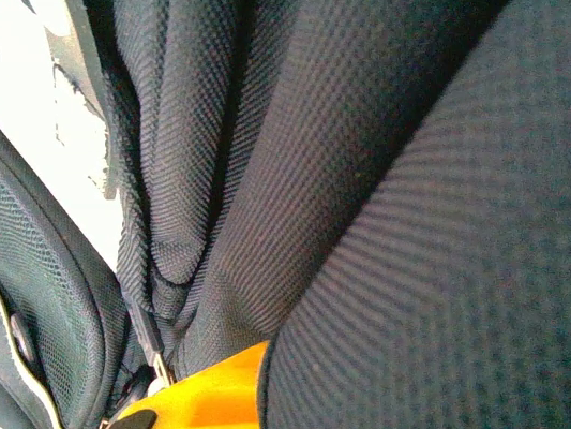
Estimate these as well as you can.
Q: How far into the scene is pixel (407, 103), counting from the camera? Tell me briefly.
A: About 63 mm.
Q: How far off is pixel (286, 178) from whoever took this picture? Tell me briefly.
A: Maybe 81 mm.
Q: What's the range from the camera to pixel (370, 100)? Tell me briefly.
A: 64 mm.
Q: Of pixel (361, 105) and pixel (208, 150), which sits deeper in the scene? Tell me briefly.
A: Pixel (208, 150), I'd say.
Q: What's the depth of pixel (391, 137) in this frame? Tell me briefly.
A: Close to 66 mm.
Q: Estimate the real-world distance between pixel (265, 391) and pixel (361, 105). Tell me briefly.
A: I get 48 mm.
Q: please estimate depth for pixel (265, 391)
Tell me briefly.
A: Approximately 69 mm.
